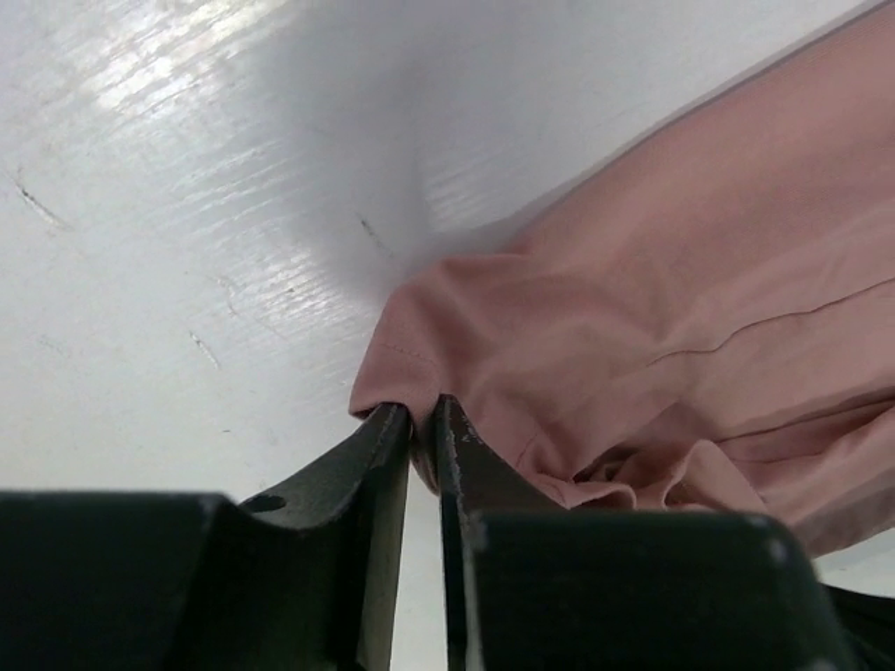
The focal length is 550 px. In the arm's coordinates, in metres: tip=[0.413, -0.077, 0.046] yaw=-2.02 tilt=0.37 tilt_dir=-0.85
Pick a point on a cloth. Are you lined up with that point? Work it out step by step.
Cloth: pixel (676, 345)
Going straight down, the gripper lands at: (422, 399)
Offset right in the image ≈ 0.091 m
Offset up in the image ≈ -0.006 m (measured parallel to the ground, though from here the point appears above the landing spot)
Image right, in the arm's axes = (cos(yaw), sin(yaw)) = (cos(-2.02), sin(-2.02)) = (-0.434, -0.901)
Image up, in the arm's axes = (-sin(yaw), cos(yaw)) = (0.901, -0.434)
Move = offset right × image right + offset up × image up = 0.091 × (-0.434, -0.901) + (-0.006) × (0.901, -0.434) = (-0.045, -0.079) m
Target = tip + move = (0.413, -0.077) + (-0.045, -0.079) = (0.368, -0.156) m
Length of the move = √((-0.045)² + (-0.079)²) = 0.091 m
Lined up (within 0.02 m)? 0.091 ≥ 0.02, so no
